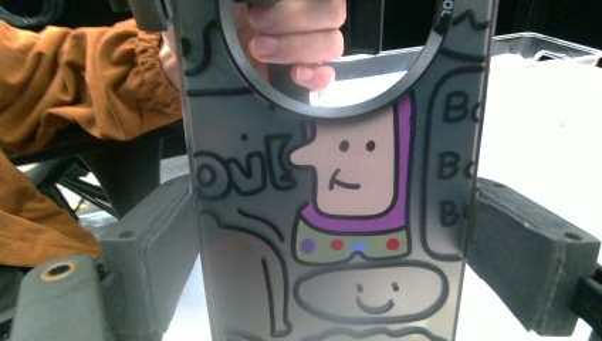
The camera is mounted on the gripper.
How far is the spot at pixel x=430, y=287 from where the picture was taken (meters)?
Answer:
~0.076 m.
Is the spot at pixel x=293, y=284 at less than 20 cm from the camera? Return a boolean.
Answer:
True
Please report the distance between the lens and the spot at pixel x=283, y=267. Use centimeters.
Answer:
~7.6 cm.
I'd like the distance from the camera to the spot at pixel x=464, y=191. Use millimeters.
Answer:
~72 mm.
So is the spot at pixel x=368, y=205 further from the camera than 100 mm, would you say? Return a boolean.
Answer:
False
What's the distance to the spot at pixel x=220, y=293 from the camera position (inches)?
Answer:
~3.1 in.
